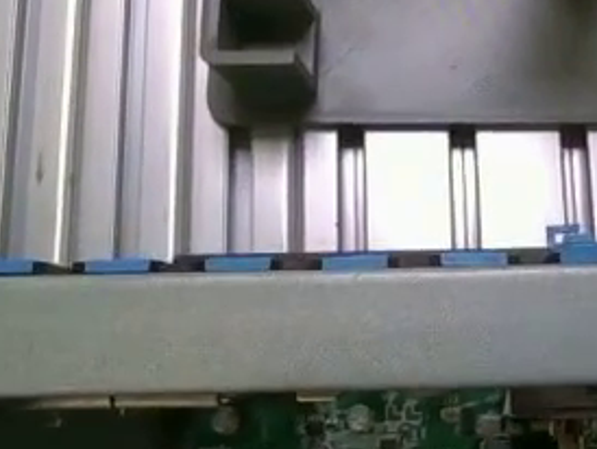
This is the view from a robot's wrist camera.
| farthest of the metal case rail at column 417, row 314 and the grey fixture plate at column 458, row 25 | grey fixture plate |
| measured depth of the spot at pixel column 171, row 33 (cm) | 33 |
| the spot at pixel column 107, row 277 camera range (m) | 0.13 |
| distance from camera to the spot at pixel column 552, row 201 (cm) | 29 |
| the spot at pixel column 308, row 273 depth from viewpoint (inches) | 5 |
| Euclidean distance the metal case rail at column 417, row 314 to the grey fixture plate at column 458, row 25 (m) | 0.20 |
